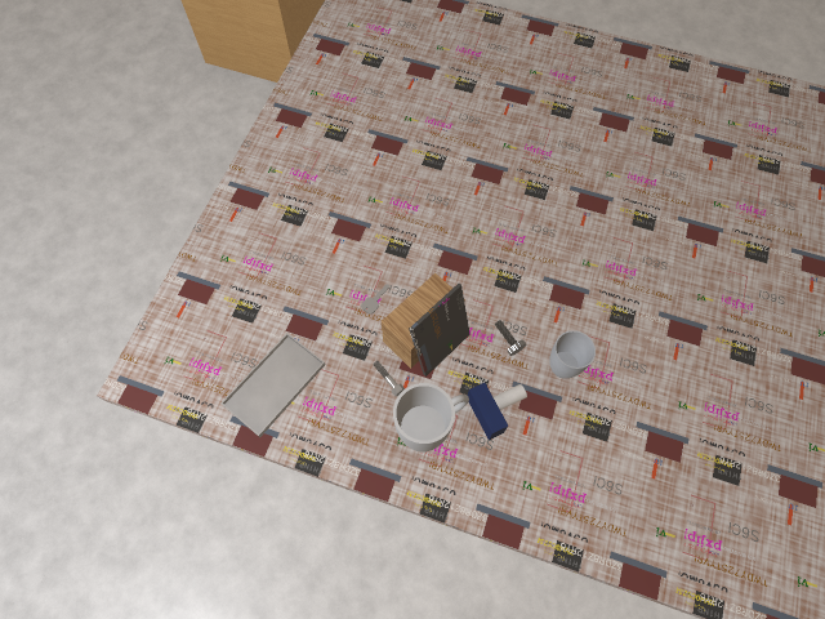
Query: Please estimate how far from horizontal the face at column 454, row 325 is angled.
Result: About 76 degrees
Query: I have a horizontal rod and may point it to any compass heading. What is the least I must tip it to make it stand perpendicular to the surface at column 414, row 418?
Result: About 89 degrees
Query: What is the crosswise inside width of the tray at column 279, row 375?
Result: About 6.9 centimetres
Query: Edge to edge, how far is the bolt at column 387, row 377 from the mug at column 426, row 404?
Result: About 2.1 centimetres
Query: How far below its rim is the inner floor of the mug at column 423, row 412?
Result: About 7.5 centimetres
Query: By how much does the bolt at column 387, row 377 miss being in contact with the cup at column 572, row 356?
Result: About 20.6 centimetres
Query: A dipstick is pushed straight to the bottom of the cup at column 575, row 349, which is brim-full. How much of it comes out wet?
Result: About 6.2 centimetres
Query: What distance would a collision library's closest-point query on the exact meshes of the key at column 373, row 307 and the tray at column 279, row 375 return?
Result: About 9.9 centimetres
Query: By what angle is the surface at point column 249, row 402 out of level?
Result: About 0 degrees
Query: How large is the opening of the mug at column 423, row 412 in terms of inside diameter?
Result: About 7.0 centimetres
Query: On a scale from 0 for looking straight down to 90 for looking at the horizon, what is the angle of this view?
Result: About 24 degrees
